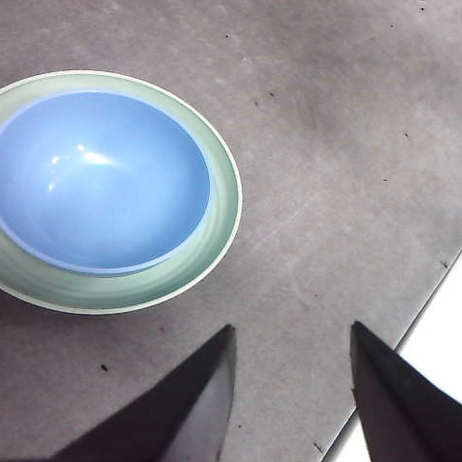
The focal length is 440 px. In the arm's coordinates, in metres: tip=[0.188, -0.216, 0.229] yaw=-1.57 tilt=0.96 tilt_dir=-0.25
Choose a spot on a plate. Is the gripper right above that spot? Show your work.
Plate: pixel (220, 206)
Spot straight below the gripper: (194, 434)
Gap right in the picture ≈ -0.004 m
Gap up in the picture ≈ 0.158 m
Picture right, in the arm's axes = (cos(yaw), sin(yaw)) = (cos(-1.57), sin(-1.57)) = (0.001, -1.000)
Picture up, in the arm's axes = (-sin(yaw), cos(yaw)) = (1.000, 0.001)
Move = gap right × picture right + gap up × picture up = -0.004 × (0.001, -1.000) + 0.158 × (1.000, 0.001) = (0.158, 0.004) m
Goal = tip + move = (0.188, -0.216) + (0.158, 0.004) = (0.346, -0.212) m
Distance to move = √(0.158² + 0.004²) = 0.158 m
Lined up (within 0.02 m)? 0.158 ≥ 0.02, so no
